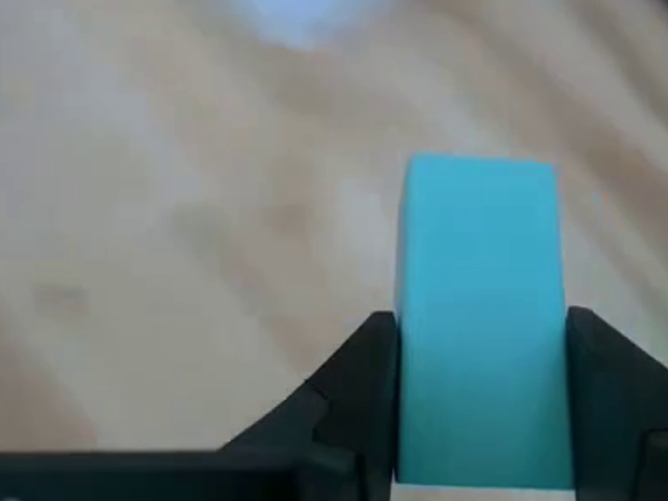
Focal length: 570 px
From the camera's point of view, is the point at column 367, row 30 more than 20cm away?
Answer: yep
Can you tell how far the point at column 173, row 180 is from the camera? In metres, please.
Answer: 0.246m
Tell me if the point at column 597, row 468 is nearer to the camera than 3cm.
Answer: nope
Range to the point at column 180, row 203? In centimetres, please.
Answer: 24.4cm
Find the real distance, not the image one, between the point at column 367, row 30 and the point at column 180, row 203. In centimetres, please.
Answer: 11.6cm
